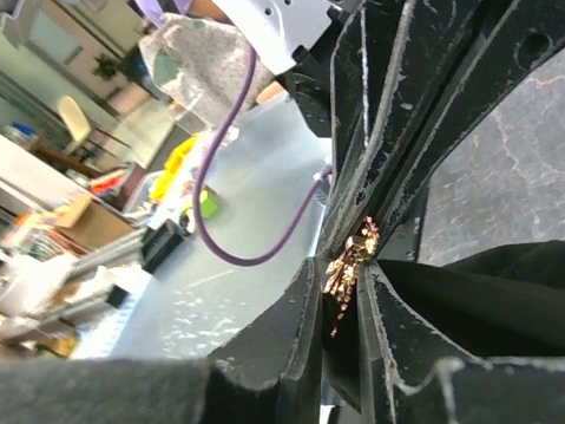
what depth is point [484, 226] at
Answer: About 36.5 centimeters
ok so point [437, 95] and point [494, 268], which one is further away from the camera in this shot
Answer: Point [494, 268]
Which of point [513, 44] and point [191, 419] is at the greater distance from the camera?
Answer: Point [513, 44]
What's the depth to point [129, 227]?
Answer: About 329.2 centimeters
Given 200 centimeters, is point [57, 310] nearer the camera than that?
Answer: Yes
